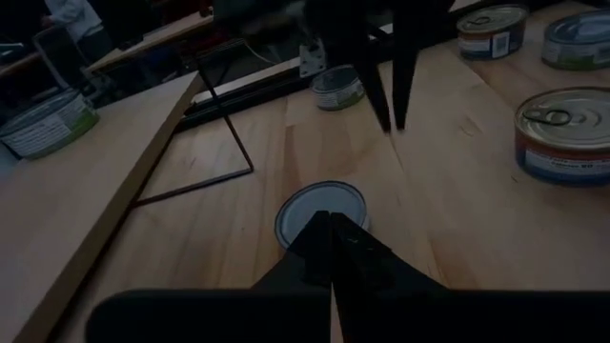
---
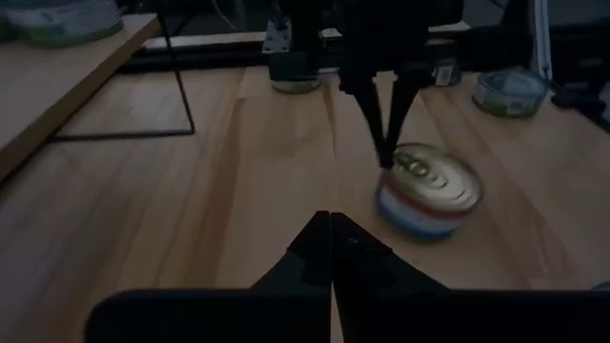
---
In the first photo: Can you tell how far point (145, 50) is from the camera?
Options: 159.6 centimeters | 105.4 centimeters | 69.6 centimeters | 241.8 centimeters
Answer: 241.8 centimeters
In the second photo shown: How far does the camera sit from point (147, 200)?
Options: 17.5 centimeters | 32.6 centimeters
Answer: 32.6 centimeters
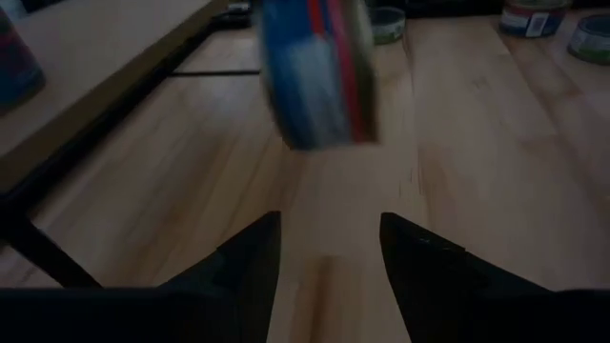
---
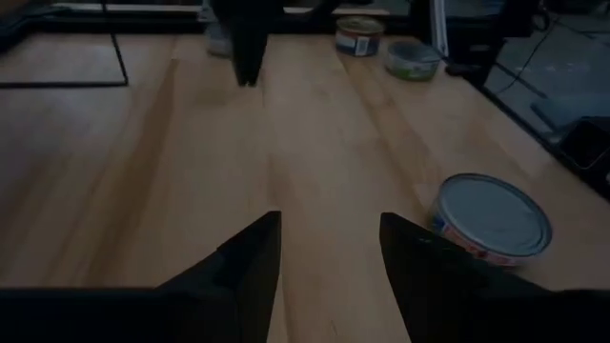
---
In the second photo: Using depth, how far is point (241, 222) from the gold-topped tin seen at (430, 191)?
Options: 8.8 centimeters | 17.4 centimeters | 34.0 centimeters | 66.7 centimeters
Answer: 17.4 centimeters
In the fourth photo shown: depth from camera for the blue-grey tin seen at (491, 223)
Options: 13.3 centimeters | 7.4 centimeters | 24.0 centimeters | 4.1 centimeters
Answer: 24.0 centimeters
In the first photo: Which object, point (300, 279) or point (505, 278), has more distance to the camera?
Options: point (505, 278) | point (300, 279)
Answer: point (505, 278)
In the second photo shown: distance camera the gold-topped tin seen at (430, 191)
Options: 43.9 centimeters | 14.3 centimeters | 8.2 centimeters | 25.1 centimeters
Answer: 25.1 centimeters
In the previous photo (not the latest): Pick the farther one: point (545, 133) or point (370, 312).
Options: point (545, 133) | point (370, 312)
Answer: point (545, 133)
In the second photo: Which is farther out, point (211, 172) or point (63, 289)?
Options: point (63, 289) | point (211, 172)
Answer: point (211, 172)
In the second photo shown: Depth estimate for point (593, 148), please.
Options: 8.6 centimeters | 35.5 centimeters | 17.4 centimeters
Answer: 35.5 centimeters
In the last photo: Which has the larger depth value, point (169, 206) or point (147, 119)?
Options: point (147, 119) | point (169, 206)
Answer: point (147, 119)
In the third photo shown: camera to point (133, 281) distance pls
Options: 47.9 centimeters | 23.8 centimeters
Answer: 23.8 centimeters
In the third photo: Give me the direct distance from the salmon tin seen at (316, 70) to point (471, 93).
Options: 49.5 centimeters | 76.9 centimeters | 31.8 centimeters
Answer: 31.8 centimeters
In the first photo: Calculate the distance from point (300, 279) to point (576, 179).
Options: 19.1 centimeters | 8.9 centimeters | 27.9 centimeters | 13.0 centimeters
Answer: 27.9 centimeters
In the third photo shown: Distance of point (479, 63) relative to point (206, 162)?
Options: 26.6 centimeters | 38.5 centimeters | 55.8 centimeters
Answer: 38.5 centimeters
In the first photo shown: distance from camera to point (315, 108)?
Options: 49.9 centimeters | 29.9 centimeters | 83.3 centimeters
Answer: 49.9 centimeters
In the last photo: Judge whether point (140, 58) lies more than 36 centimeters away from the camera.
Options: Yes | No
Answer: Yes
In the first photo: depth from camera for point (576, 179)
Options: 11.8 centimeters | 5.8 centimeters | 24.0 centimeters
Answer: 24.0 centimeters
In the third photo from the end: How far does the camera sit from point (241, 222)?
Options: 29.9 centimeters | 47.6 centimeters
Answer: 29.9 centimeters
